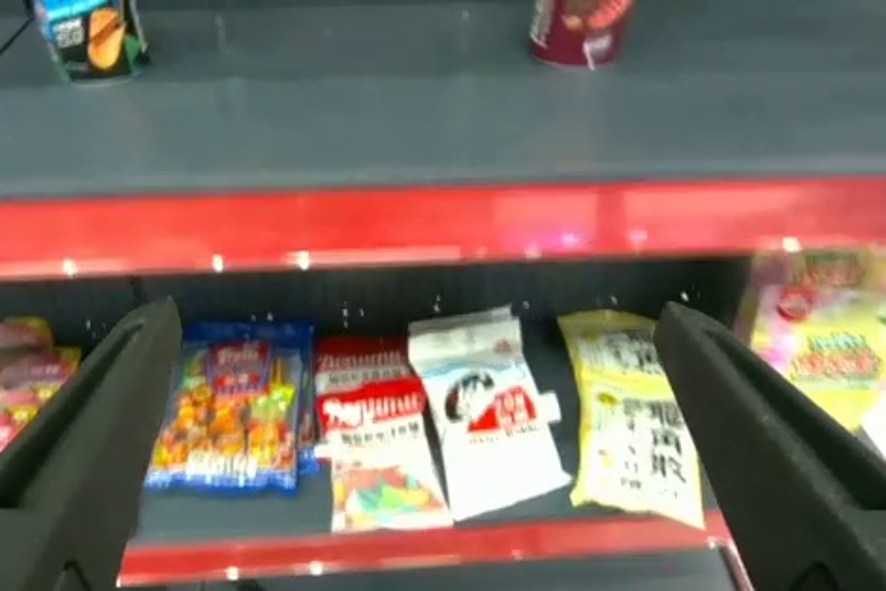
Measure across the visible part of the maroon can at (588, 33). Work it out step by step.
True span ≈ 6.3 cm
Endpoints: (531, 33), (621, 33)
Span in the image = 621 - 531 = 90 px
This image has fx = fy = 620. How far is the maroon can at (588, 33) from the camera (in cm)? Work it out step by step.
Distance from the camera = focal length * true span / span in the image = 620 * 6.3 / 90 = 43.4 cm
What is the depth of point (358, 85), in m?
0.421
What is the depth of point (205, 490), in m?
0.661
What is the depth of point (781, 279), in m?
0.721
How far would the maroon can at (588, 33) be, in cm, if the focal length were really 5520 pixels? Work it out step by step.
Distance from the camera = focal length * true span / span in the image = 5520 * 6.3 / 90 = 386.4 cm
